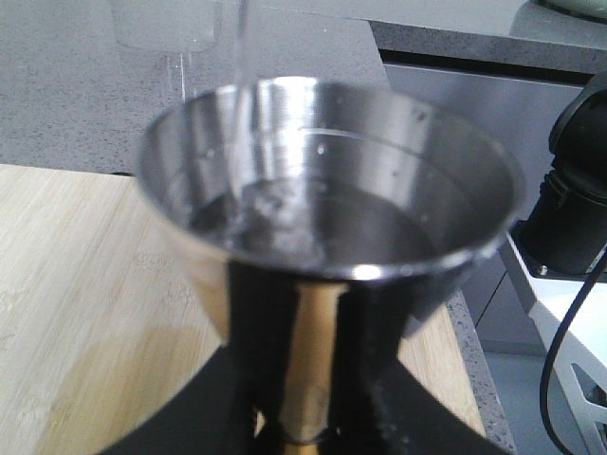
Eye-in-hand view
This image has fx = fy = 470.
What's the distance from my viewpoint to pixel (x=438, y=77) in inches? 28.9
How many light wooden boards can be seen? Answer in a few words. One wooden board.
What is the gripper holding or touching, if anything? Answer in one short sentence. The gripper seems to be holding a shiny metal cup that looks like a jigger.
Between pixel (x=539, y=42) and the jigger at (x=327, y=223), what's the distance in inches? 27.9
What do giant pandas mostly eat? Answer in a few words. Mostly bamboo.
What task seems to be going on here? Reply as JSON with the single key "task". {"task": "handling a metal cup, perhaps to measure or pour a drink"}
